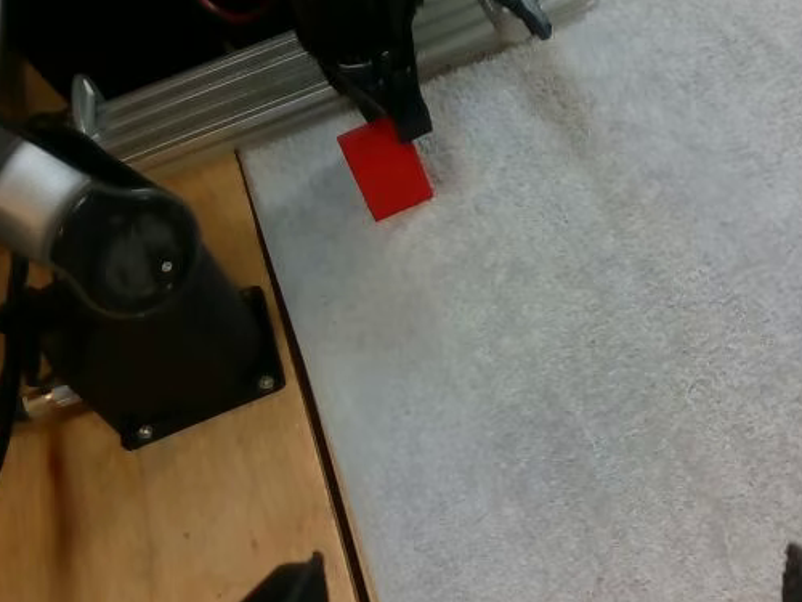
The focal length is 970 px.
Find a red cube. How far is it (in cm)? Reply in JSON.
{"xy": [387, 170], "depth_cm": 56.5}
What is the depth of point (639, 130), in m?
0.58
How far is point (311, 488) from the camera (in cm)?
48.7
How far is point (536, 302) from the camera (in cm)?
52.5
